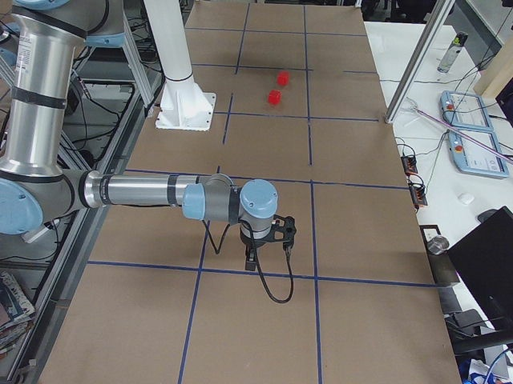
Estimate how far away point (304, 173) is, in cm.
127.1
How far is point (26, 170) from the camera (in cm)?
56.8
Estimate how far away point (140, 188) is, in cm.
71.9
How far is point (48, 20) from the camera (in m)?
0.511
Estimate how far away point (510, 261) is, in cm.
77.0
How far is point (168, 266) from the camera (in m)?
1.031
